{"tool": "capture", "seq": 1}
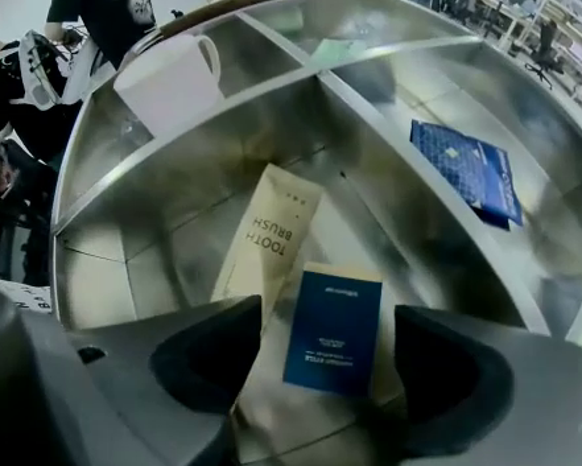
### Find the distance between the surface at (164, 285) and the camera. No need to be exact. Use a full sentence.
The z-distance from the camera to the surface at (164, 285) is 6 inches.

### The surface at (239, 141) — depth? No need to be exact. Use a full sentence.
From where the picture was taken, the surface at (239, 141) is about 5 inches away.

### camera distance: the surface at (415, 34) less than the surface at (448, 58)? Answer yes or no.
no

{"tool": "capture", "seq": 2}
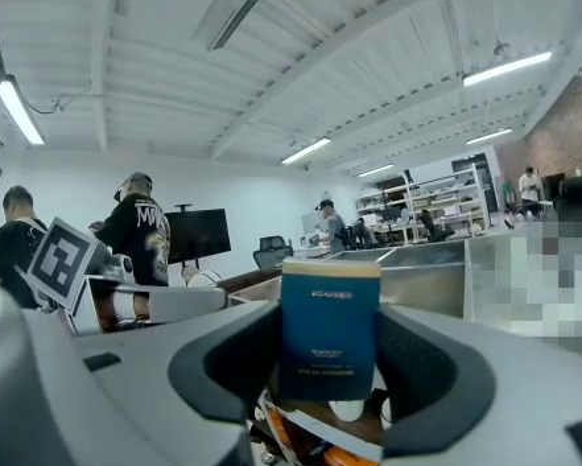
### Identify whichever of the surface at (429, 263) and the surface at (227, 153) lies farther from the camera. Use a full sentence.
Comparing the surface at (227, 153) and the surface at (429, 263), the more distant object is the surface at (227, 153).

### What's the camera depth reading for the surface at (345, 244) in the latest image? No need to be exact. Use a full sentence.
The range from the camera to the surface at (345, 244) in the latest image is 101 inches.

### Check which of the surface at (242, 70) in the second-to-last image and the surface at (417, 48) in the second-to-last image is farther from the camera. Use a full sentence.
Between the surface at (417, 48) in the second-to-last image and the surface at (242, 70) in the second-to-last image, the one that lies farther from the camera is the surface at (242, 70) in the second-to-last image.

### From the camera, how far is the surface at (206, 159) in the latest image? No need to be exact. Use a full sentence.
The surface at (206, 159) in the latest image appears at a camera distance of 136 inches.

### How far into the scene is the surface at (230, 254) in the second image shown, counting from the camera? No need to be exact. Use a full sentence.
The surface at (230, 254) in the second image shown has a depth from the camera of 141 inches.

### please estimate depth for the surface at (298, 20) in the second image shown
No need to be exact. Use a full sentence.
The camera is separated from the surface at (298, 20) in the second image shown by 43 inches.

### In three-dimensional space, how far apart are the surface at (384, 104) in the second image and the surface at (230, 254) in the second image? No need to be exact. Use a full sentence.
distance from the surface at (384, 104) in the second image to the surface at (230, 254) in the second image is roughly 142 inches

